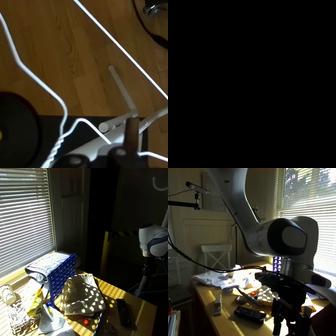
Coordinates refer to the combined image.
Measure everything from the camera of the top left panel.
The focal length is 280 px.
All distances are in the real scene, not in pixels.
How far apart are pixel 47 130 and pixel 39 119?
56 millimetres

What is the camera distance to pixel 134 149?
12.1cm

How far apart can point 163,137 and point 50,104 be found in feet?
1.582

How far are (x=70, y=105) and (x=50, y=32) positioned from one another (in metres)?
0.303

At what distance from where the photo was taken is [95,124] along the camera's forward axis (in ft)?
3.689

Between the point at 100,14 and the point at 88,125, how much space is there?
43.4cm

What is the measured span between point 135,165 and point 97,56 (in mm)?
1018

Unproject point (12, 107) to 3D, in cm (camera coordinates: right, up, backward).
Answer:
(-28.7, -10.0, -124.3)

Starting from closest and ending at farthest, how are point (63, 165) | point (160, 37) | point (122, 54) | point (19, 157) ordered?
1. point (63, 165)
2. point (160, 37)
3. point (122, 54)
4. point (19, 157)

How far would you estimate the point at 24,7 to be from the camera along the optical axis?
124.0cm

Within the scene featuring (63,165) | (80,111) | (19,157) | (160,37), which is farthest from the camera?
(19,157)

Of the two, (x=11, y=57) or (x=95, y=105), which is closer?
(x=95, y=105)

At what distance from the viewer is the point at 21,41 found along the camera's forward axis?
4.103ft

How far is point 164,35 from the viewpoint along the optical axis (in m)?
1.001

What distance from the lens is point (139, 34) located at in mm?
1041

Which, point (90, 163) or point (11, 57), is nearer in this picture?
point (90, 163)

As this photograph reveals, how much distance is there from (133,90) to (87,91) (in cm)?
18.5

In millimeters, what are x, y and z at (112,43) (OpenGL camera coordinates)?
(109, 154, -1085)

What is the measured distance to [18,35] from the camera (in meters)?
1.254

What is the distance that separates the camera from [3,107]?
4.137 feet

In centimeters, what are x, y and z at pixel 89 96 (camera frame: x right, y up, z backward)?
(2.3, -5.0, -113.3)

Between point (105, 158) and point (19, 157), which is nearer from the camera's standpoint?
point (105, 158)

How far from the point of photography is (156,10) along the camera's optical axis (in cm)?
96.7
